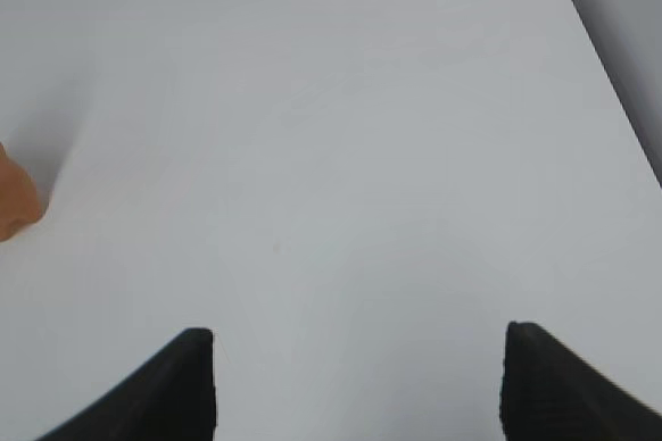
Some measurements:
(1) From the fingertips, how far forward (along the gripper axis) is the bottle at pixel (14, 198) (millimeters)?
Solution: Looks like 305 mm.
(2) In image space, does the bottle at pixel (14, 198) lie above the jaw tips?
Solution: Yes.
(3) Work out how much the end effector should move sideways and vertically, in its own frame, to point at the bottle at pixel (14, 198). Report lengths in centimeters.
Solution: It's 25.3 cm left and 6.4 cm down in the gripper's frame.
